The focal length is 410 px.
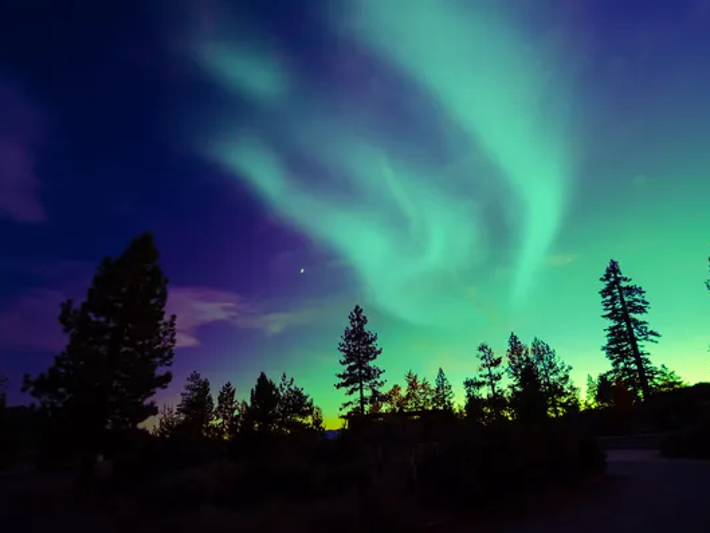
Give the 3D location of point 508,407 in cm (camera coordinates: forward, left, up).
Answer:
(3737, -1362, -1264)

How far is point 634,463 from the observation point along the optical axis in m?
18.1

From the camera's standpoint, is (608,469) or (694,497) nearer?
(694,497)

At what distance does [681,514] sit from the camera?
8.56m

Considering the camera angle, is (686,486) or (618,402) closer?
(686,486)

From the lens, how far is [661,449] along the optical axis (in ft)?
71.3

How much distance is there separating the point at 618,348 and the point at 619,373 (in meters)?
3.54

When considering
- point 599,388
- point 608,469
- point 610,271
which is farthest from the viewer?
point 599,388

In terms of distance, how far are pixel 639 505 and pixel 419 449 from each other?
18.3ft

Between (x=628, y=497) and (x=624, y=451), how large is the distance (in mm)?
19969

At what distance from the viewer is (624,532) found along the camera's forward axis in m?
7.66

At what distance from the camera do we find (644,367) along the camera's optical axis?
158 ft

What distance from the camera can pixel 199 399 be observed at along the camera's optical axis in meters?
61.1

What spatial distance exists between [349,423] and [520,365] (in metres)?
46.6

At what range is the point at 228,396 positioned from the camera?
66717mm

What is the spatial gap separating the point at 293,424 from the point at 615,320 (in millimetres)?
44970

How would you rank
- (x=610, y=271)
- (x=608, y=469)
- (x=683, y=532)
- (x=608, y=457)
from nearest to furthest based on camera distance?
(x=683, y=532) → (x=608, y=469) → (x=608, y=457) → (x=610, y=271)

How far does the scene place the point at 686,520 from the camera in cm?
809

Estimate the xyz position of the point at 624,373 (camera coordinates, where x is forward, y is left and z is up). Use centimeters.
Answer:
(4942, -3166, -1267)

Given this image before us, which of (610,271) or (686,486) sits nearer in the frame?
(686,486)

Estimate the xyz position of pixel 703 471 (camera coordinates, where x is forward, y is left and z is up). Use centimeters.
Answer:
(1380, -1141, -674)

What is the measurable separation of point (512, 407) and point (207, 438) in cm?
2625

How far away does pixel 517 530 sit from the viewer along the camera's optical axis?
8171 millimetres
